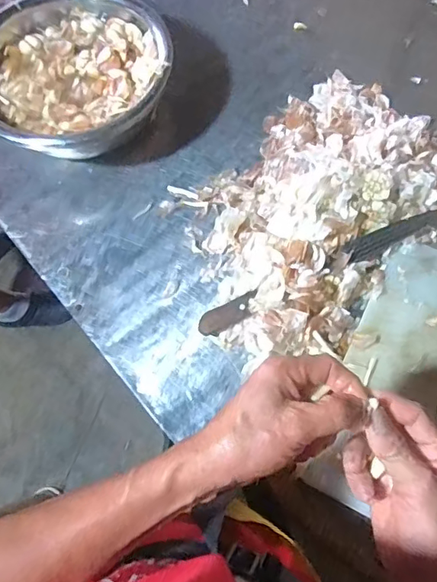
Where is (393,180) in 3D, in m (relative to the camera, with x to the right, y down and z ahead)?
(0.236, -0.148, 0.649)

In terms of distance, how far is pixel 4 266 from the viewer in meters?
1.572

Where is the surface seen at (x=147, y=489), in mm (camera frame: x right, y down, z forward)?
(-48, 138, 360)

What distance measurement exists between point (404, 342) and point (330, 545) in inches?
9.61

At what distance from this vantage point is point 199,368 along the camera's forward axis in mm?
637

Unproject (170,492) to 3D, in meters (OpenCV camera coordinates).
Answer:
(-0.033, 0.141, 0.362)

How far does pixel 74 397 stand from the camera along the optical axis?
144.6 centimetres

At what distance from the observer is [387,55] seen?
0.801m

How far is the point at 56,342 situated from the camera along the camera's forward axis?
4.834ft

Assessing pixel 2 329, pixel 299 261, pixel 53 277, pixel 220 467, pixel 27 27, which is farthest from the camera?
pixel 2 329

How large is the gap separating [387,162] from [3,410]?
1226 mm

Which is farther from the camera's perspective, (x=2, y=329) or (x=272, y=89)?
(x=2, y=329)

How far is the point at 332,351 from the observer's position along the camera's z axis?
24.43 inches

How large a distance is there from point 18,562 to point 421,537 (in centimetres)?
27.0

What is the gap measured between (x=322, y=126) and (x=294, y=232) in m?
0.185

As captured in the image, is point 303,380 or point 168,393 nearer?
point 303,380

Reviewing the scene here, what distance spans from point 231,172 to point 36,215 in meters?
0.289

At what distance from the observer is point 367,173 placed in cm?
63.1

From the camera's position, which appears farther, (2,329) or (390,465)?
(2,329)

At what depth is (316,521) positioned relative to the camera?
0.554m

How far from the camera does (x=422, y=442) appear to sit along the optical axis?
1.244ft

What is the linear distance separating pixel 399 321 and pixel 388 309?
0.066 feet

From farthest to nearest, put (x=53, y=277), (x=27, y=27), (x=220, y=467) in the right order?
(x=27, y=27) → (x=53, y=277) → (x=220, y=467)
